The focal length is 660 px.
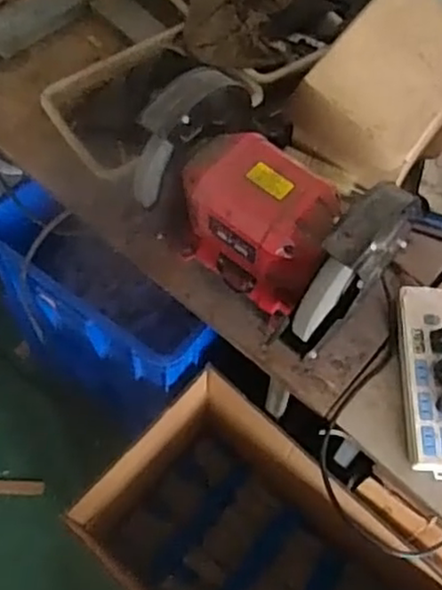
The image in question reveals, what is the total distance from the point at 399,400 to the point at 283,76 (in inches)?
20.68

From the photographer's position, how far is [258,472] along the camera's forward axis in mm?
1454

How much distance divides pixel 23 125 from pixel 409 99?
2.028 ft

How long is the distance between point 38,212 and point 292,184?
559 mm

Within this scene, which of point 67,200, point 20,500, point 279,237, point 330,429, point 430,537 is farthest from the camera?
point 20,500

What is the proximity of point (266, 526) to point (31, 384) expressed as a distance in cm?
66.2

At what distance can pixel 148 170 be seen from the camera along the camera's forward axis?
814 millimetres

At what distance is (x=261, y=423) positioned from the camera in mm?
1129

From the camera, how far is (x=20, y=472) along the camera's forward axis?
158.8cm

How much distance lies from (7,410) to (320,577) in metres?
0.822

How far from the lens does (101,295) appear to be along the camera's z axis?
123.6cm

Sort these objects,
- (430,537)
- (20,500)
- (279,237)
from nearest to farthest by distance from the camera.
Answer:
(279,237)
(430,537)
(20,500)

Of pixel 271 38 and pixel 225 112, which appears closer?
pixel 225 112

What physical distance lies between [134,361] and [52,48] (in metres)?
0.565

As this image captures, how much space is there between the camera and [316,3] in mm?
1081

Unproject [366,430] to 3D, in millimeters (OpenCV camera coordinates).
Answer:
(189, 174, 868)

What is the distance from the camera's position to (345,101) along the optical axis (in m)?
0.916

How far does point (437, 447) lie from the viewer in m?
0.816

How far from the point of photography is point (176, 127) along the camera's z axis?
0.771m

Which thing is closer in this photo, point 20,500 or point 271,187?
point 271,187

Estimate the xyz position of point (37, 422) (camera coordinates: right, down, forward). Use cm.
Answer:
(-43.5, 30.1, 162.8)

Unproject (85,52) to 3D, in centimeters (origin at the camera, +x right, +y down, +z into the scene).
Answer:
(-23.8, -42.6, 115.2)
